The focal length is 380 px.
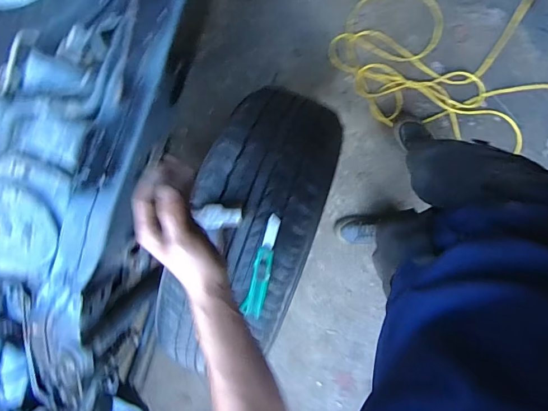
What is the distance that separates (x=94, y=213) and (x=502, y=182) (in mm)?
641

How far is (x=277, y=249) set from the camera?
688mm

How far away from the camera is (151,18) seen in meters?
0.629

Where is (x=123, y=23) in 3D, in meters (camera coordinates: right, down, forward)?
(-0.246, -0.299, 0.638)

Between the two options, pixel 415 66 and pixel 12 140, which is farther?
pixel 415 66

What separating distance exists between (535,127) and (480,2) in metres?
0.486

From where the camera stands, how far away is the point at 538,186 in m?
0.460

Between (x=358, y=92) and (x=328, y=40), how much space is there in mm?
213

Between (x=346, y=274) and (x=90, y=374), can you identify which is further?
(x=346, y=274)

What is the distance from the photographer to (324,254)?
1.497 m

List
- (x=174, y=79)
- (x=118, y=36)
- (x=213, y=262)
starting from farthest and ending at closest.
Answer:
(x=174, y=79), (x=118, y=36), (x=213, y=262)

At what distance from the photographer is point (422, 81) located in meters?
1.311

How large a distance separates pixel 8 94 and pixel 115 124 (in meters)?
0.246

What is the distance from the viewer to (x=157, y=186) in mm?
410

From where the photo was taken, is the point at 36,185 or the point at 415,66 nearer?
the point at 36,185

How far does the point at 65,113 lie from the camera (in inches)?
25.84

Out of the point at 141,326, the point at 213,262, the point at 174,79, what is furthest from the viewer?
the point at 141,326

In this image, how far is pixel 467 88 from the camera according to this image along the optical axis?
51.37 inches

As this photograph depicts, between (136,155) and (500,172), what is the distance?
0.578m

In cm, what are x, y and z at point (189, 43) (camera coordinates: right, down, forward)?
(-15.9, -30.8, 73.0)

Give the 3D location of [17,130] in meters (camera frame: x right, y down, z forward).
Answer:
(-0.436, -0.128, 0.672)

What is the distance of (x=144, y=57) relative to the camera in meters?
0.637

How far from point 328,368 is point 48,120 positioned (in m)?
1.395
